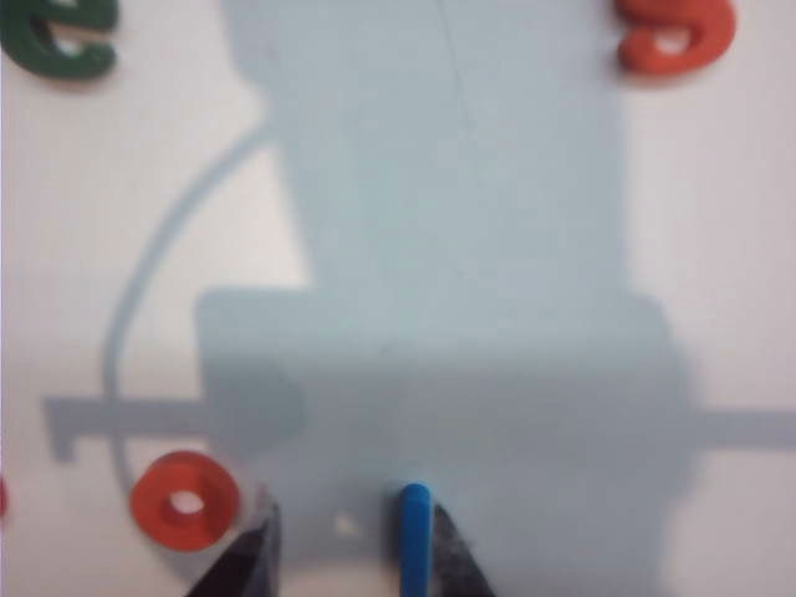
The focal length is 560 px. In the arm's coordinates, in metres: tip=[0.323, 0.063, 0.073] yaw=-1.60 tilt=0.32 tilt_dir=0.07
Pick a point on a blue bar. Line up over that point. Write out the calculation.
Blue bar: pixel (416, 496)
Spot straight below the gripper: (375, 415)
Gap right in the image ≈ 0.010 m
Gap up in the image ≈ -0.020 m
Image right, in the arm's axes = (cos(yaw), sin(yaw)) = (cos(-1.60), sin(-1.60)) = (-0.029, -1.000)
Image up, in the arm's axes = (-sin(yaw), cos(yaw)) = (1.000, -0.029)
Move = gap right × image right + gap up × image up = 0.010 × (-0.029, -1.000) + (-0.020) × (1.000, -0.029) = (-0.020, -0.009) m
New position = tip + move = (0.323, 0.063) + (-0.020, -0.009) = (0.303, 0.054) m
Distance to move = √((-0.020)² + (-0.009)²) = 0.022 m
Lined up before moving (within 0.02 m)? 0.022 ≥ 0.02, so no
